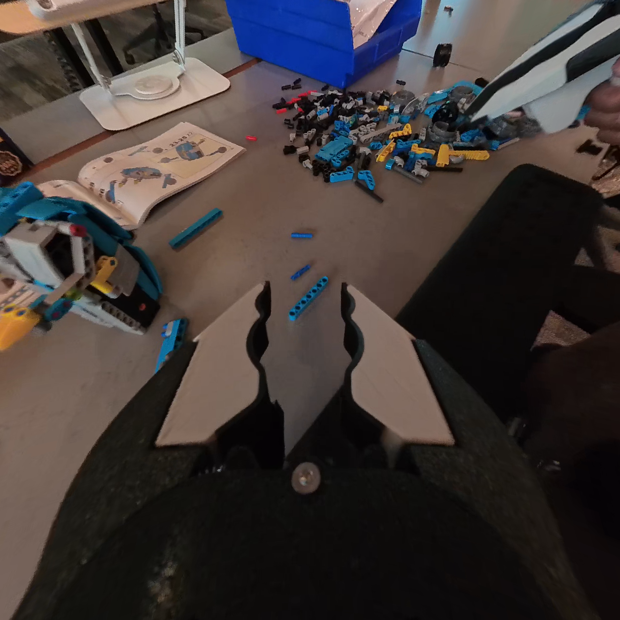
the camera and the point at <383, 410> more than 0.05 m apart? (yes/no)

yes

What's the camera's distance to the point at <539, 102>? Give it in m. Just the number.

0.220

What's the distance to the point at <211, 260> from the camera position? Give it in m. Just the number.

0.283

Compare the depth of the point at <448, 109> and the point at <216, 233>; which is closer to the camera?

point at <216, 233>

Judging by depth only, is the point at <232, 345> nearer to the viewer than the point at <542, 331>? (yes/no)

yes

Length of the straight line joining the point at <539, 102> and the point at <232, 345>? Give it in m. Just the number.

0.318

